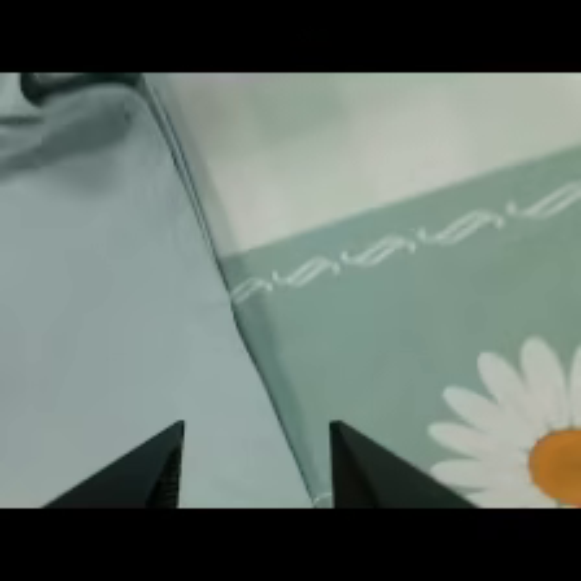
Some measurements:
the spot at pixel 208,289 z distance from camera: 31.3 cm
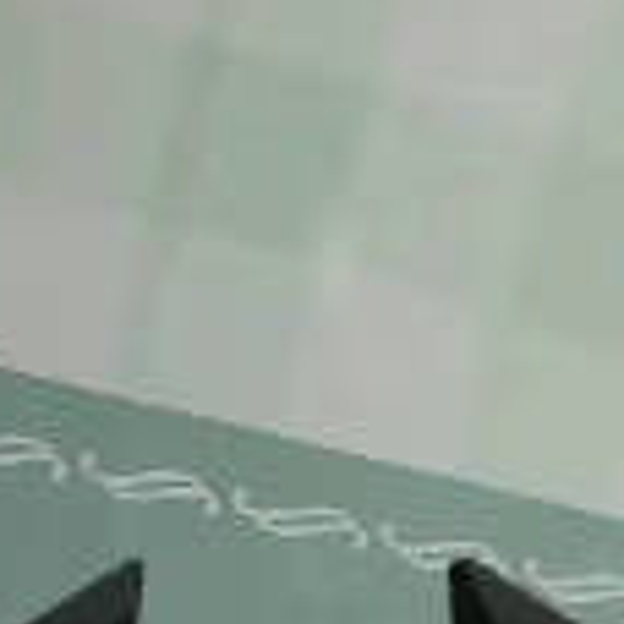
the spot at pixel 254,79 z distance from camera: 26.5 cm
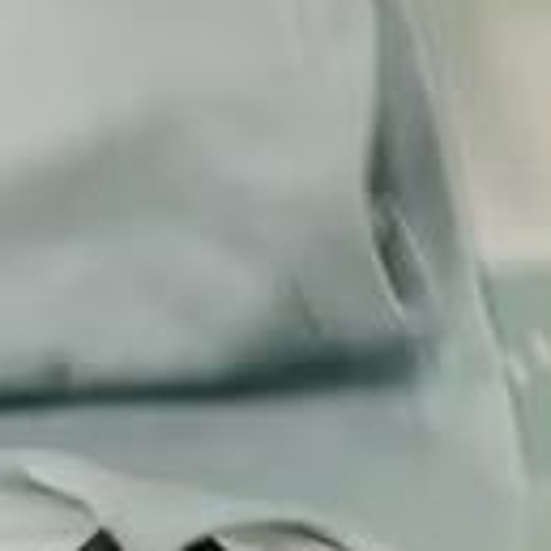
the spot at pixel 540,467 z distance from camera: 22.1 cm
